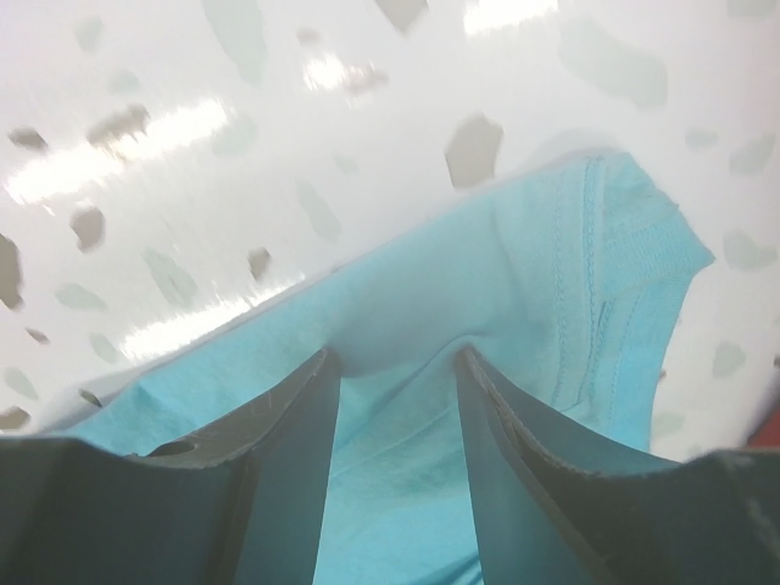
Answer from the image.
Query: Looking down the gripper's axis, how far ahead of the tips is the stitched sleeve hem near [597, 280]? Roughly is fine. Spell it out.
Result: one centimetre
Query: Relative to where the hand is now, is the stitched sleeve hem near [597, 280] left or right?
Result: right
